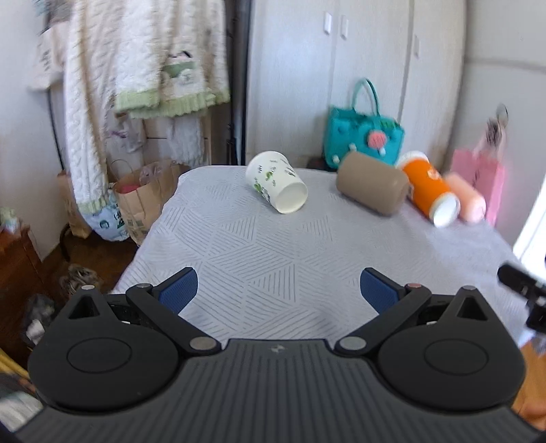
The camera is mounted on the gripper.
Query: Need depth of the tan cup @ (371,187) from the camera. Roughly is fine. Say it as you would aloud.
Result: three hundred fifty-eight millimetres
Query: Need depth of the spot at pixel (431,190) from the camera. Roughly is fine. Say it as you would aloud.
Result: three hundred fifty-eight millimetres
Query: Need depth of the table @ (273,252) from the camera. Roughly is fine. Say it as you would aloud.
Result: two hundred eighty-six millimetres
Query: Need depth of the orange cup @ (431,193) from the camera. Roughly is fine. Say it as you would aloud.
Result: three hundred fifty-seven millimetres
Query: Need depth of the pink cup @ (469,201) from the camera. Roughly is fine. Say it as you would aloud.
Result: three hundred fifty-seven millimetres
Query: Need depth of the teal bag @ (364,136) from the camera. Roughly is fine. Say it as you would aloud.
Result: eight hundred forty-seven millimetres
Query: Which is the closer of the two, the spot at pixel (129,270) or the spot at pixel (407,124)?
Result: the spot at pixel (129,270)
